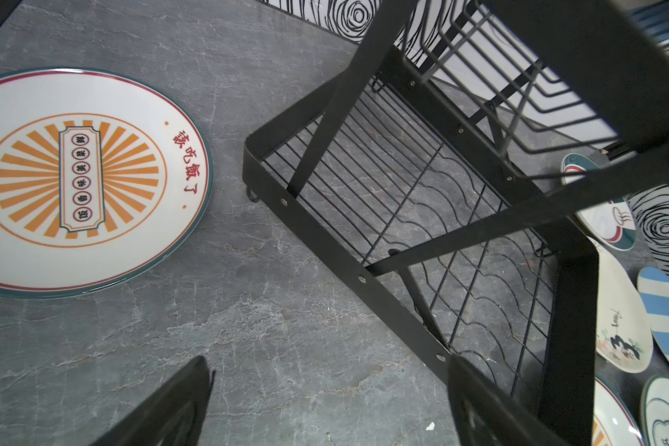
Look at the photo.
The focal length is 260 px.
### How far do I shift left or right to line up with the sunburst plate at pixel [81, 179]?
(1) left: 22 cm
(2) right: 22 cm
1

### At what distance from the camera does the sunburst plate at pixel [81, 179] appear?
(1) 11 cm
(2) 23 cm
(3) 6 cm
2

